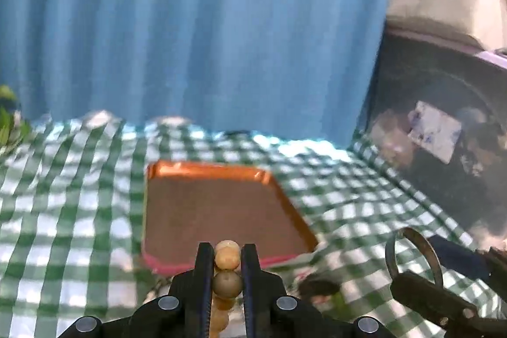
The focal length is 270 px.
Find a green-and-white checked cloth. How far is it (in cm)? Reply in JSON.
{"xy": [53, 246], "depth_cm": 29.5}
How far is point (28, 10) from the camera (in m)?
0.40
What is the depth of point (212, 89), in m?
0.62
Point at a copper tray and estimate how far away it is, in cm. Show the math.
Position in the image: (196, 202)
Edge pixels: (143, 217), (305, 223)
Span in the image = sqrt((305 - 143)**2 + (223 - 217)**2) = 162 px
Physical span ~ 25.8 cm
Depth = focal length * physical span / span in the image = 270 * 25.8 / 162 = 43.0 cm
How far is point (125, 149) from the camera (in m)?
0.54
